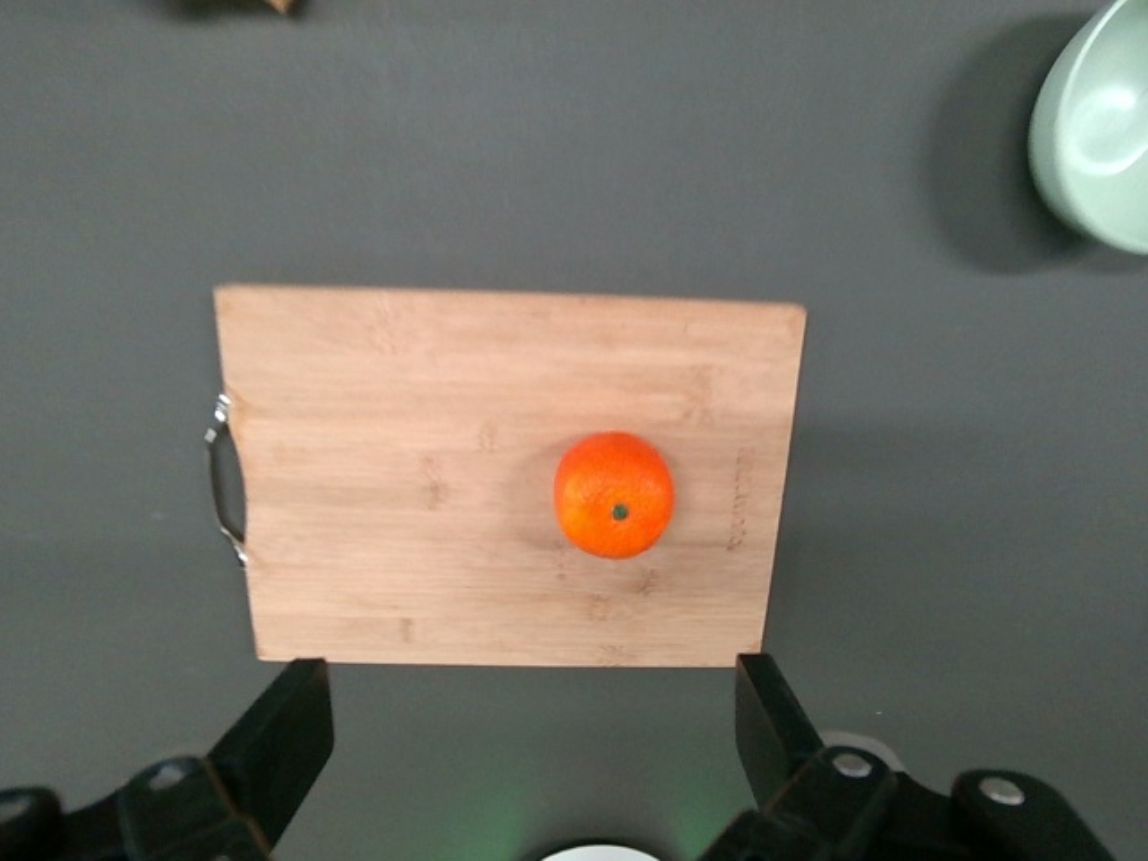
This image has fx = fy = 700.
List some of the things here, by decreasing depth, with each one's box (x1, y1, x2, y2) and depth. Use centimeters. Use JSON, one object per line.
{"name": "wooden cutting board", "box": [215, 285, 805, 667], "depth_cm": 41.3}
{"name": "light green bowl", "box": [1030, 0, 1148, 255], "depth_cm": 37.7}
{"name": "orange fruit", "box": [554, 432, 674, 558], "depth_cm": 36.4}

